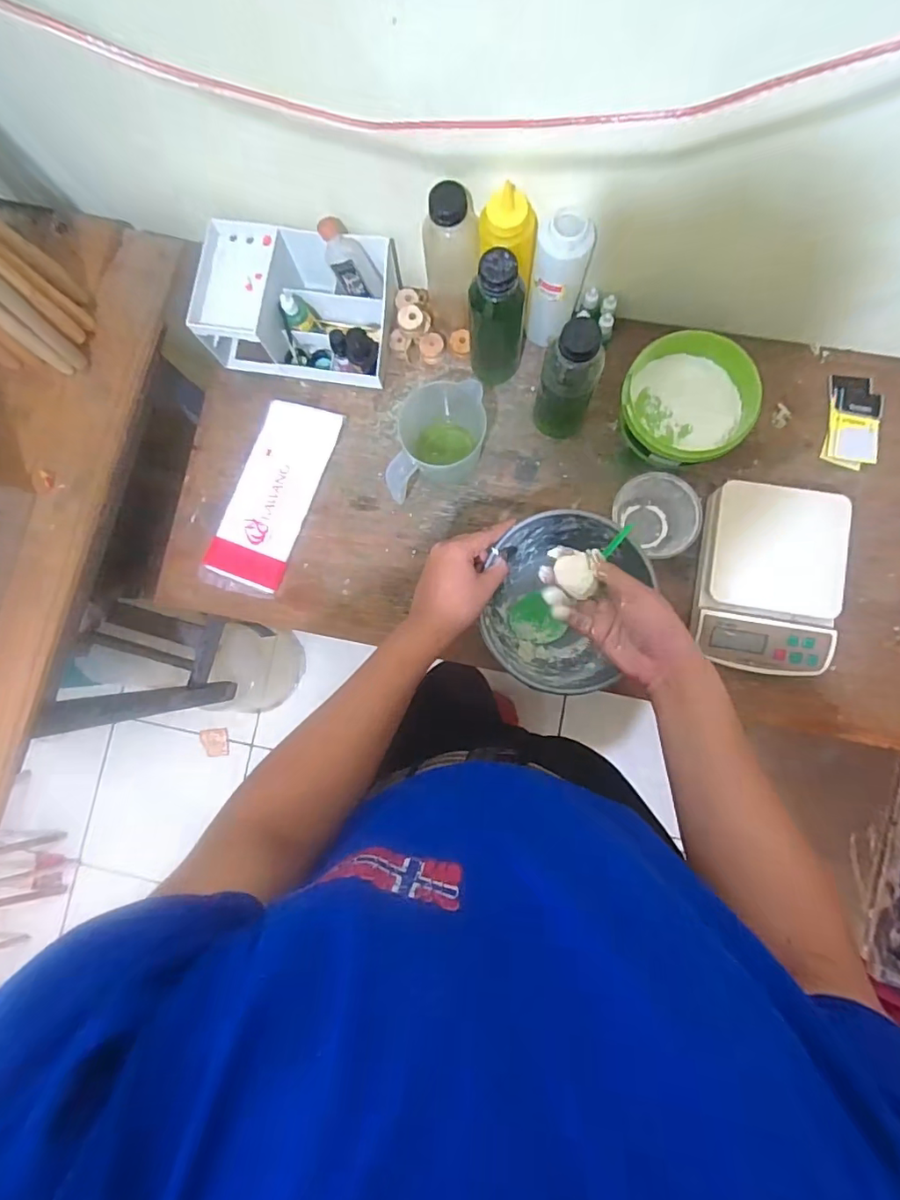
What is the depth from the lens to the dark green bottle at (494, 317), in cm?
63.4
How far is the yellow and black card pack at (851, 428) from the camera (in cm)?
68.3
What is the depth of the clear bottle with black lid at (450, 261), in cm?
64.4
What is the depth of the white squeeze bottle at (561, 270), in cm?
62.7
